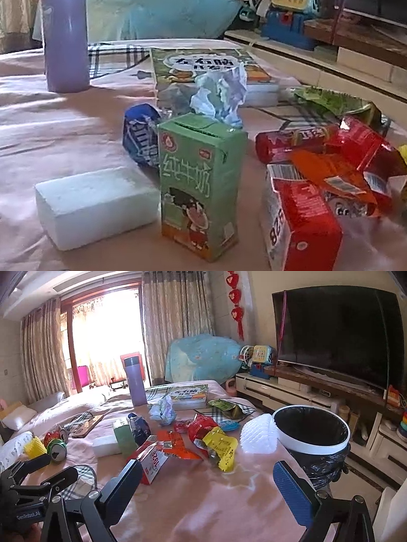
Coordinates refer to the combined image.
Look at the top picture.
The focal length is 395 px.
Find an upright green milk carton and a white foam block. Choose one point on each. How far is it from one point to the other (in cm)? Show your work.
Upright green milk carton: at (200, 191), depth ≈ 26.7 cm
White foam block: at (95, 206), depth ≈ 29.0 cm
Difference across the image ≈ 7.9 cm
Depth difference = 29.0 - 26.7 = 2.3 cm
Distance = √(difference across the image² + depth difference²) = √(7.9² + 2.3²) = 8.2 cm
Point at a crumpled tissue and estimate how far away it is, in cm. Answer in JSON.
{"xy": [218, 95], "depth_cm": 42.8}
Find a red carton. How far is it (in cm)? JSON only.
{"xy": [297, 238], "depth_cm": 23.8}
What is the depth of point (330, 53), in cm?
150.7
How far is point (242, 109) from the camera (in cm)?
54.6
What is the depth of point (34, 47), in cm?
228.4
